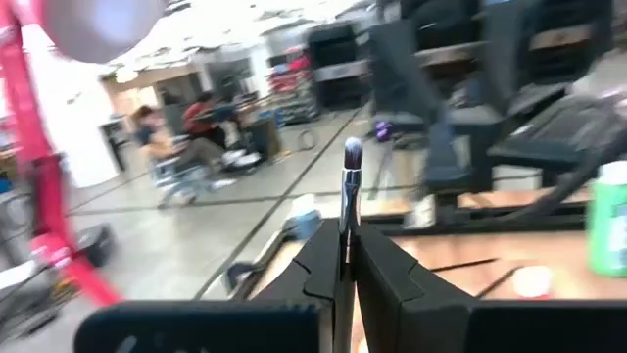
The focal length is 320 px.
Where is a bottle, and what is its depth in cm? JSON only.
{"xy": [608, 202], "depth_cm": 42.2}
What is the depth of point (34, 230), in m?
0.33
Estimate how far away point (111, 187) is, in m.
4.91
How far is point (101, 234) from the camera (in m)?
2.85
